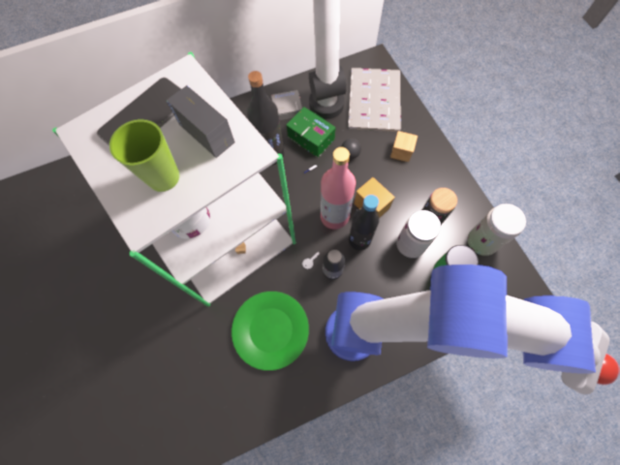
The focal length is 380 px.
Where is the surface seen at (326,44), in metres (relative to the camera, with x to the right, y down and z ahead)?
(0.041, -0.455, 0.924)

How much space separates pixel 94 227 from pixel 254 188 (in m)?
0.508

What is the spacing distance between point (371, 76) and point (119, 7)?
2.013 metres

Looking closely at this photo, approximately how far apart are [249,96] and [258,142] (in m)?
0.621

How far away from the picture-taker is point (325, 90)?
3.405 feet

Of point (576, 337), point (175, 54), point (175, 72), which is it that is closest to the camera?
point (576, 337)

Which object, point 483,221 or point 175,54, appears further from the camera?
point 175,54

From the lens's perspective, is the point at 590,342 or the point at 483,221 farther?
the point at 483,221

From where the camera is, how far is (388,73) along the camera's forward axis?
1178mm

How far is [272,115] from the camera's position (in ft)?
2.978

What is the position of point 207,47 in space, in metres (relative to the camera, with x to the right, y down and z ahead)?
(-0.280, -0.506, 1.049)

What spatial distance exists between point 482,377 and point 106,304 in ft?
4.638

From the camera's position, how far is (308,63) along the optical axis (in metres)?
1.256

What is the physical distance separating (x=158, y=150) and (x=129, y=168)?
0.047 meters

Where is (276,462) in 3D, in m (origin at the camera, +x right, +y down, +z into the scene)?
(-0.128, 0.879, 1.462)

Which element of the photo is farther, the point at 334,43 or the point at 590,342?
the point at 334,43

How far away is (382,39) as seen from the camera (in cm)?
221.9

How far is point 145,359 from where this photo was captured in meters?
0.901

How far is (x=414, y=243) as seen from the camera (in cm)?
88.7

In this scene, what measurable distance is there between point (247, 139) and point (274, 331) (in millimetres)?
486

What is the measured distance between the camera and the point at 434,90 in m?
2.079

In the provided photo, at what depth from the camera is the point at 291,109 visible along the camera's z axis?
3.655 feet

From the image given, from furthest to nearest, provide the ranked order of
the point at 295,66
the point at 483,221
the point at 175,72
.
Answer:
the point at 295,66 → the point at 483,221 → the point at 175,72
